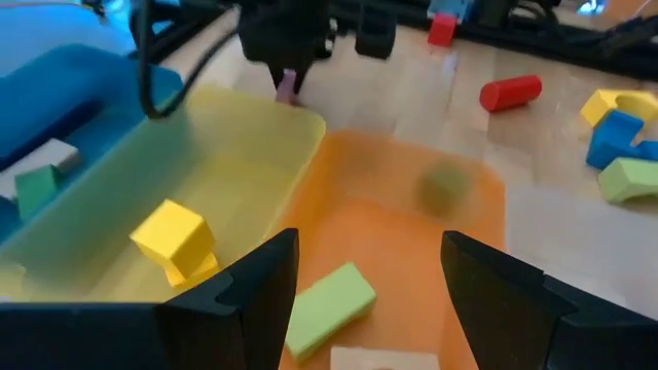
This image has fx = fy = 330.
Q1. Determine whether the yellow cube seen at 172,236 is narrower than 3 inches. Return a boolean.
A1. true

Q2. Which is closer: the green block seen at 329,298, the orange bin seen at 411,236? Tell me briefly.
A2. The closer one is the green block.

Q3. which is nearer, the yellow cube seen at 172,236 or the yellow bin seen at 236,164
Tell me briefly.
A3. The yellow cube is closer to the camera.

